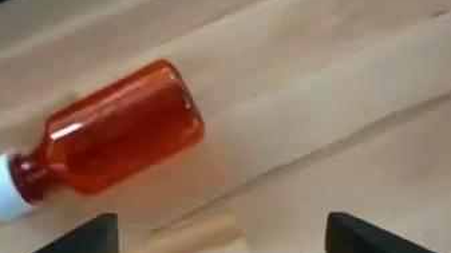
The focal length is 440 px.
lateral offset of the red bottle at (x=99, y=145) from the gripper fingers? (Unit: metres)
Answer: left: 0.050 metres
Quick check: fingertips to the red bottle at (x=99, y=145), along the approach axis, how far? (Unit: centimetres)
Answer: around 9.1 centimetres
